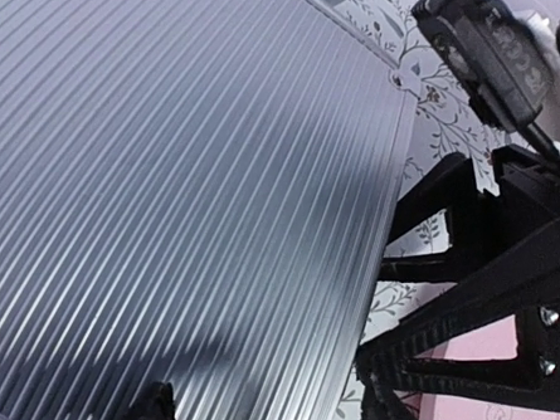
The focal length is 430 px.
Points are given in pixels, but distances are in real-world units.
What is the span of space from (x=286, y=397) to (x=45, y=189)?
0.085 meters

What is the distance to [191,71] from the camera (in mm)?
130

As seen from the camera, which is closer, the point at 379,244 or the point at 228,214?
the point at 228,214

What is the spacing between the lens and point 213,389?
104 millimetres

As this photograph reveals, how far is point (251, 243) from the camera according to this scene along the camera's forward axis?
0.401 ft

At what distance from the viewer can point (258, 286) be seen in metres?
0.119

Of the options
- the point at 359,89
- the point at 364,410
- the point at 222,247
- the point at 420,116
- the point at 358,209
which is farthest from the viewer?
the point at 420,116

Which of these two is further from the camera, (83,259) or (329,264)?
(329,264)

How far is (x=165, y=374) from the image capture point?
0.099m

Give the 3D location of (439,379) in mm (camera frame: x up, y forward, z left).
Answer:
(-56, 128, -53)

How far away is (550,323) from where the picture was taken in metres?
0.110

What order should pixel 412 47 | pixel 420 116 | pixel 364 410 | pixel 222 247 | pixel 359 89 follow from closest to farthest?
1. pixel 364 410
2. pixel 222 247
3. pixel 359 89
4. pixel 420 116
5. pixel 412 47

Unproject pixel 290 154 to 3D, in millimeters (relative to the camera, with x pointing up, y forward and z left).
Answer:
(18, 139, -3)

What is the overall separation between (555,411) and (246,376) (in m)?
0.107

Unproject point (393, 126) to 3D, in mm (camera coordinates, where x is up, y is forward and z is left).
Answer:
(34, 171, -47)

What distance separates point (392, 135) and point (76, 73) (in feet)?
0.395

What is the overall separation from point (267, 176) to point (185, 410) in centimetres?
7.2

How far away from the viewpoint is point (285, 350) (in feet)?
0.384

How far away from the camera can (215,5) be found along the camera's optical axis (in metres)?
0.145

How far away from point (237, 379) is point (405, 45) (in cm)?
29.5

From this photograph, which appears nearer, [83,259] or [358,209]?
[83,259]

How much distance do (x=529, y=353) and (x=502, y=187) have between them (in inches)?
2.67

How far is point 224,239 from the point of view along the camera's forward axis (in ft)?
0.388
